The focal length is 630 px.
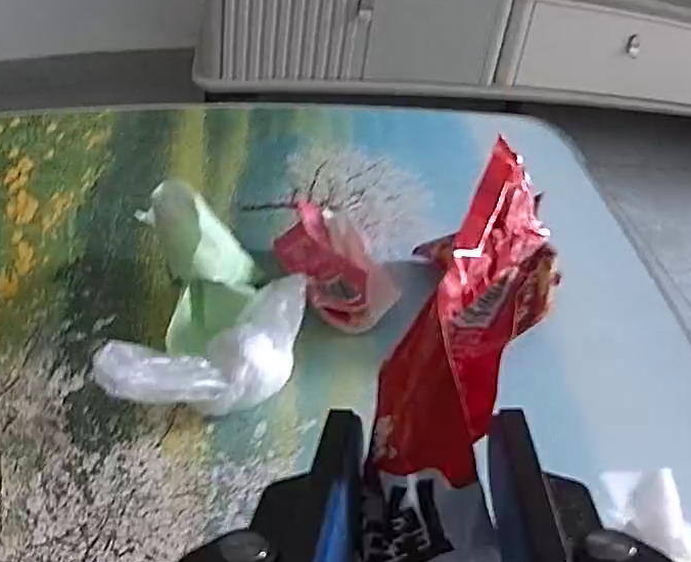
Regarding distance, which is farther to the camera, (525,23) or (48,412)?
(525,23)

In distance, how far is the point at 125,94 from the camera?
4.520 ft

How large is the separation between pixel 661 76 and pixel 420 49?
629 mm

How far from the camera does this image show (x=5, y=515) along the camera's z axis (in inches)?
8.78

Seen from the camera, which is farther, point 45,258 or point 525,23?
point 525,23

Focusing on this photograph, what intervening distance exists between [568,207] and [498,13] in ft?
3.057

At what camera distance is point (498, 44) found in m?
1.236

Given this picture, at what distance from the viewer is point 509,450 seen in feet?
0.323

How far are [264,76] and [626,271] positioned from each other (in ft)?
3.279

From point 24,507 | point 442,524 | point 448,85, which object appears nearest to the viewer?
point 442,524

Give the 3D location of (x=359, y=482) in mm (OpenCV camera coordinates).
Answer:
(2, 35, 105)

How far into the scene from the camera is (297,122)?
462 mm

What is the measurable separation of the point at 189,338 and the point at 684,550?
9.34 inches

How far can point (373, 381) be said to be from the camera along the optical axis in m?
0.294

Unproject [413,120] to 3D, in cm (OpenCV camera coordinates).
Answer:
(5.2, -12.6, 47.8)

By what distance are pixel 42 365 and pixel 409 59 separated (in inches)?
43.71

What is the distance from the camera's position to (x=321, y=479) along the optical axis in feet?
0.312

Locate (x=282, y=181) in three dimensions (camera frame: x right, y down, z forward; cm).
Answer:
(-4.2, -6.4, 40.5)

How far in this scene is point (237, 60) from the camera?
117.9 cm

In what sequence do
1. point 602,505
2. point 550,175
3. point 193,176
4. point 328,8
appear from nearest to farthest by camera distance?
point 602,505
point 193,176
point 550,175
point 328,8

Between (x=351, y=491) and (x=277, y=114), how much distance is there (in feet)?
1.324

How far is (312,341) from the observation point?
1.016ft

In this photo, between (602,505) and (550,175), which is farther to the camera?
(550,175)
